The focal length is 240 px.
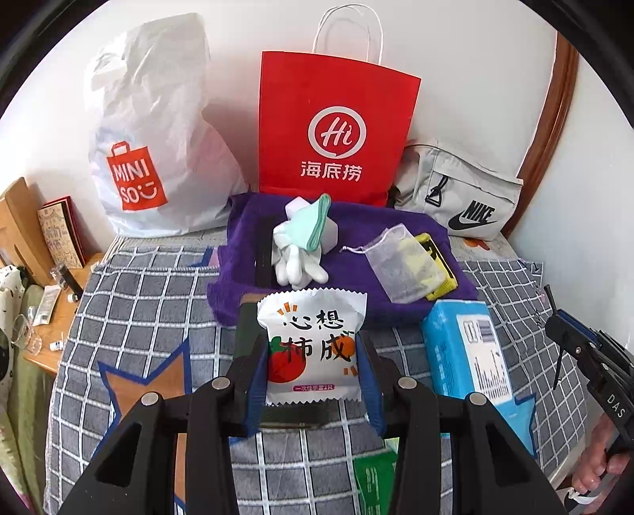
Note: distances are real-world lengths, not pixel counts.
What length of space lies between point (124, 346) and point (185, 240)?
18.6cm

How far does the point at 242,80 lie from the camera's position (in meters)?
0.309

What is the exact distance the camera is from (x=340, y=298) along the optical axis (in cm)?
13.0

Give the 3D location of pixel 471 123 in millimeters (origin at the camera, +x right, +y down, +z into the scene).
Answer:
(368, -353, 394)

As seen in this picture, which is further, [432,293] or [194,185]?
[432,293]

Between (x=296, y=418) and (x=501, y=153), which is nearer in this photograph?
(x=296, y=418)

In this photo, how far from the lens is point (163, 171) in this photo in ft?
0.765

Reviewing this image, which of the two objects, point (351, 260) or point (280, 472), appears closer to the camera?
point (280, 472)

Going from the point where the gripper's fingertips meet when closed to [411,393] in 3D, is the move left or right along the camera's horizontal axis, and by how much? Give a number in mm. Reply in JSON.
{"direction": "right", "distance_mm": 33}

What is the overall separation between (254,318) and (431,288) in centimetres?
23.7

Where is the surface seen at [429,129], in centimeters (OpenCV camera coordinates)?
(25.2, -31.5, 41.4)

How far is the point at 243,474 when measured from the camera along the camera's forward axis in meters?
0.163

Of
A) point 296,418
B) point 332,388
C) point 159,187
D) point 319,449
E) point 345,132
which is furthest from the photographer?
point 345,132

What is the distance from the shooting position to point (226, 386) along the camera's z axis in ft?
0.238

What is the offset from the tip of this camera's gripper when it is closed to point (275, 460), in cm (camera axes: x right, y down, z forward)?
(-3.5, 13.9, 4.9)

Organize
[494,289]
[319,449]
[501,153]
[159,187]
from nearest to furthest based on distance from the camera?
[319,449] → [159,187] → [494,289] → [501,153]

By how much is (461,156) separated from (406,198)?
0.143 metres

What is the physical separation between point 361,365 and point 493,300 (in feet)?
1.272

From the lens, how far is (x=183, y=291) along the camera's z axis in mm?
284

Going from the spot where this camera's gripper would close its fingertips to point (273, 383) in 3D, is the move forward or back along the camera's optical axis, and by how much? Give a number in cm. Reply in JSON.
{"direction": "back", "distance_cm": 3.2}

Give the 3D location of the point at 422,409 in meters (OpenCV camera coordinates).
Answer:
(0.033, 0.041, 0.061)

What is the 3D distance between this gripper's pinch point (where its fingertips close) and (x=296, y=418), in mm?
82

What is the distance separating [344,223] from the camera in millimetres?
399

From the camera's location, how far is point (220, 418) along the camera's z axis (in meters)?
0.061

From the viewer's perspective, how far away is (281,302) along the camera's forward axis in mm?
129

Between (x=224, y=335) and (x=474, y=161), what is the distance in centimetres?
52.1

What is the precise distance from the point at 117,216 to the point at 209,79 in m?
0.283
